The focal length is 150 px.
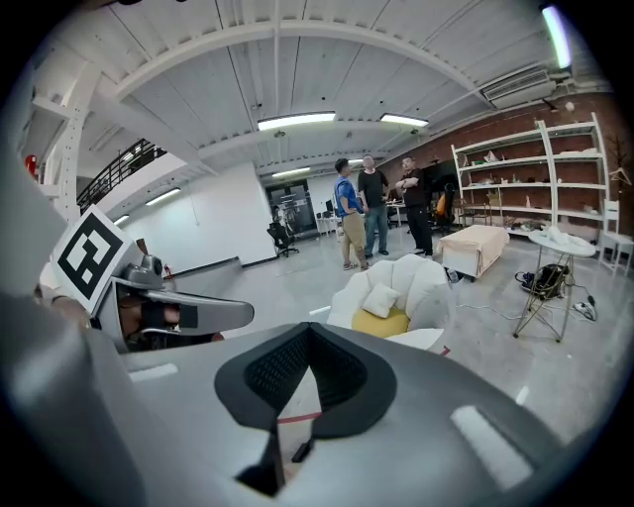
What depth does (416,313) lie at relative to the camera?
2.366ft

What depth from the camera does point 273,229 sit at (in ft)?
12.294

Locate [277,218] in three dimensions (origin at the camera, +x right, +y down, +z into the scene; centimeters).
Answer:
(-132.9, -118.5, 536.9)

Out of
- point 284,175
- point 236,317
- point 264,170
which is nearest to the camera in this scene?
point 236,317

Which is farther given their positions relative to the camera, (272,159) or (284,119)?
(272,159)

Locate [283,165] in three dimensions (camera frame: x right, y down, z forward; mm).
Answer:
(-952, -2686, 4329)

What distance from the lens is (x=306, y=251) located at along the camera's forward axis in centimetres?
423.5

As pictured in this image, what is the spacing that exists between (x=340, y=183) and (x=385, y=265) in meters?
1.276

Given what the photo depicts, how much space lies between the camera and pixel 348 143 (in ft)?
12.330

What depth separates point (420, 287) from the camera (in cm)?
75.9

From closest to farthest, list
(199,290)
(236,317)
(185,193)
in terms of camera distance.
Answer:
1. (236,317)
2. (199,290)
3. (185,193)

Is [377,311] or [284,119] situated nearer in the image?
[377,311]

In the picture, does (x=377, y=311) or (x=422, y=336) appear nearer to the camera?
(x=422, y=336)

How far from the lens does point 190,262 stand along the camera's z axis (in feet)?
11.922

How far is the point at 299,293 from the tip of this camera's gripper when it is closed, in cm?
195.2

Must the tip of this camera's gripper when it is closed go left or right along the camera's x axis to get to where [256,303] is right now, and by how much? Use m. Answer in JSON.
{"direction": "left", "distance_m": 0.794}

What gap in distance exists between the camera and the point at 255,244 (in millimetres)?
3934

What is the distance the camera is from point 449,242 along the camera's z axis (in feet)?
4.477

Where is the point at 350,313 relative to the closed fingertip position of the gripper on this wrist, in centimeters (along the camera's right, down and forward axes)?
(26.9, 40.3, 90.7)

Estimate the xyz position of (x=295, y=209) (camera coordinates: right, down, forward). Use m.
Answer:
(-0.676, -1.528, 5.433)

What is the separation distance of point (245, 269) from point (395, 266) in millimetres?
3692

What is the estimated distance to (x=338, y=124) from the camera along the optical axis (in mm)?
2552

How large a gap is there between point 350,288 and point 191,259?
4.566m

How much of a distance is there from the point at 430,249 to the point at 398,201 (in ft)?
11.622

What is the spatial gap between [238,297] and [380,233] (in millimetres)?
2683

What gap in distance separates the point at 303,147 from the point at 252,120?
1.850 m

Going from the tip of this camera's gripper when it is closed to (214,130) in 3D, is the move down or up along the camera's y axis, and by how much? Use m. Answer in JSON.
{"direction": "up", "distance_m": 2.133}
